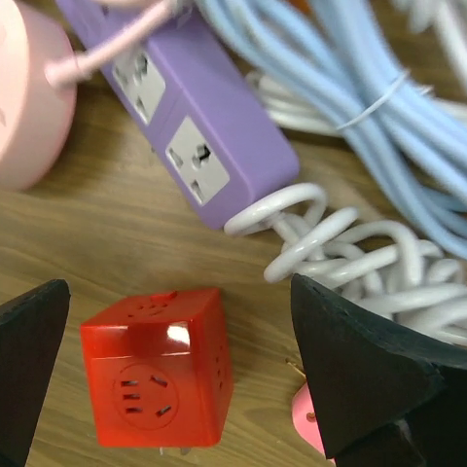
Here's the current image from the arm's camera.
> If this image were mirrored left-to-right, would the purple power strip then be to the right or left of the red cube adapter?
left
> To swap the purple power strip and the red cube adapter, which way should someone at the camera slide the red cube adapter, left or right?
right
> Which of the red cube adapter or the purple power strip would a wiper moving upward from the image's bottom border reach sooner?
the red cube adapter
